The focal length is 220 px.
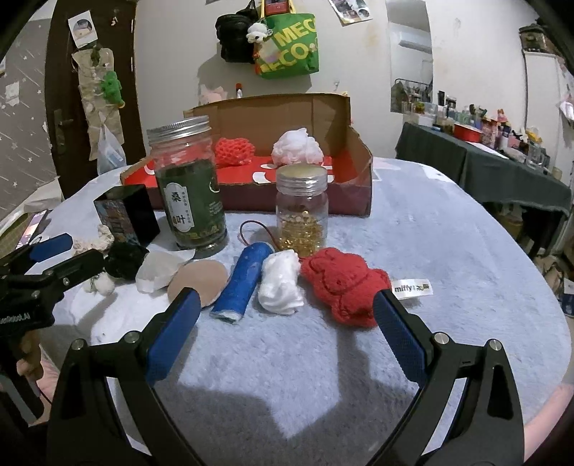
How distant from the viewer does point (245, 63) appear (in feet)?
3.398

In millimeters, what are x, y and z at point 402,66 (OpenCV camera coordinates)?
(692, -959, 902)

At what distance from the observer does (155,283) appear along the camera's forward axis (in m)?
0.157

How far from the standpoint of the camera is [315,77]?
1.052 m

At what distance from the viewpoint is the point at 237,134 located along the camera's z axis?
46.2cm

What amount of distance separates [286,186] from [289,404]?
0.142 meters

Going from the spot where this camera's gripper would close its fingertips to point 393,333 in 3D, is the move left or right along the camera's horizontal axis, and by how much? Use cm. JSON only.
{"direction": "right", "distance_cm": 4.8}

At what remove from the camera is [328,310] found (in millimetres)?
144

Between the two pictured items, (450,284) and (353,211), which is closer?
(450,284)

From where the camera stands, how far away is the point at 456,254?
7.00 inches

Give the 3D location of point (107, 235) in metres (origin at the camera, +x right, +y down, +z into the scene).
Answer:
(-0.203, 0.008, 0.194)

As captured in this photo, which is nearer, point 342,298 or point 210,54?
point 342,298

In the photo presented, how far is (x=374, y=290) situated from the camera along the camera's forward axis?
0.125m

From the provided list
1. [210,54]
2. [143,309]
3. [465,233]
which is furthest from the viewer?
[210,54]

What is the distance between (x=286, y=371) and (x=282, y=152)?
34.2 cm

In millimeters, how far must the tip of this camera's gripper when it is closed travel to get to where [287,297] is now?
11

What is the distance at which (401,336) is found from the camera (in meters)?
0.075

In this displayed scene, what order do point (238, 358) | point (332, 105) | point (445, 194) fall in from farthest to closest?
point (332, 105) → point (445, 194) → point (238, 358)

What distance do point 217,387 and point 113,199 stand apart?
20.8 centimetres

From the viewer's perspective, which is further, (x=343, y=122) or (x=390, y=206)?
(x=343, y=122)

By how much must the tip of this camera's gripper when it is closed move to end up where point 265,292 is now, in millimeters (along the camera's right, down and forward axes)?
(-14, 5, 12)

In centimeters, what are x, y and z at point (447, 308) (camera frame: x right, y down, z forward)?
(12.5, 6.1, 12.8)

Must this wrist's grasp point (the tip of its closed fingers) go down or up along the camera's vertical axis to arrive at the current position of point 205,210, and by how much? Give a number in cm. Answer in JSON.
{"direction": "up", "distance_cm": 5.2}

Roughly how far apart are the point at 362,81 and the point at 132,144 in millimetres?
1602

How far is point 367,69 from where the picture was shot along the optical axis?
3.176 feet

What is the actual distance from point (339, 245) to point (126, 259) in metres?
0.199

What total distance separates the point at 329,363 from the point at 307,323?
0.033 metres
